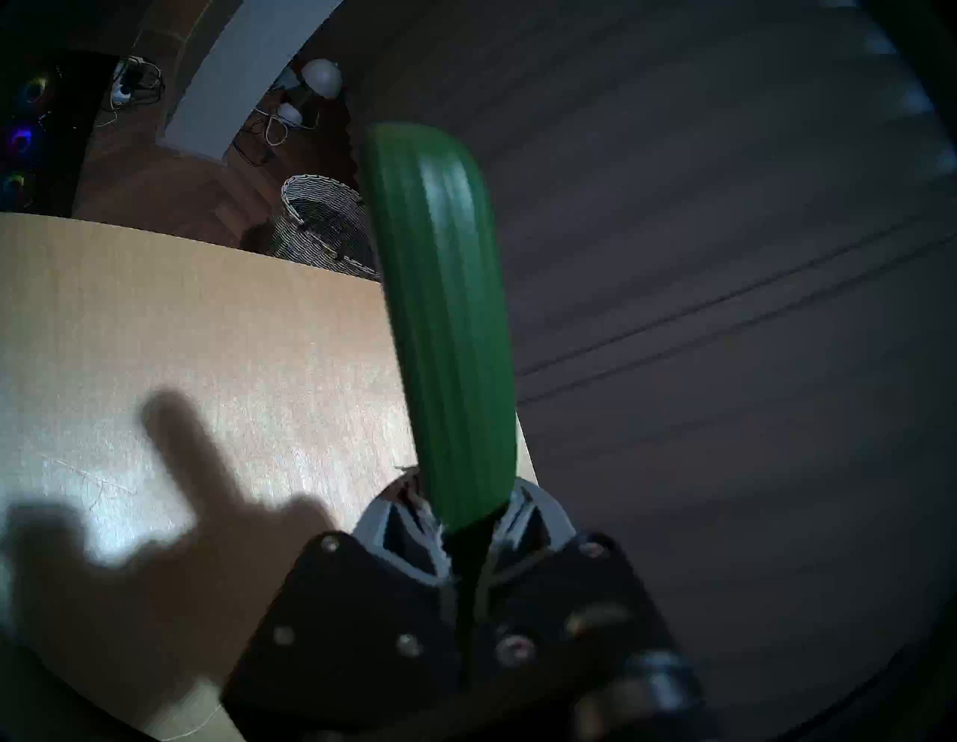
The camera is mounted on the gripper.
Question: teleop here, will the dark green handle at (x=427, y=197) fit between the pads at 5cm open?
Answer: yes

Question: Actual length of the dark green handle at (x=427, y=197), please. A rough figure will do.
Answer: 9cm

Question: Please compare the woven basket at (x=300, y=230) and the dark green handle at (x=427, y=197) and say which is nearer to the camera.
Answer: the dark green handle

